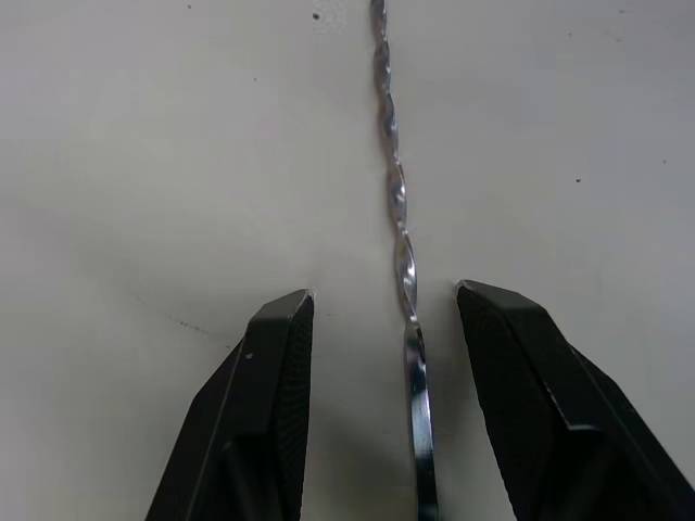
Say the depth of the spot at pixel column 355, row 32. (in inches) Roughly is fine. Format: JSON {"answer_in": 5}
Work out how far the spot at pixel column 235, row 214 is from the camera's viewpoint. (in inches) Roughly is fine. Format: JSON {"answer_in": 4}
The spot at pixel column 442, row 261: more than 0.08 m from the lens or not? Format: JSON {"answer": true}
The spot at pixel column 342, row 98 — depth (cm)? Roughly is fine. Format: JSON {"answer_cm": 12}
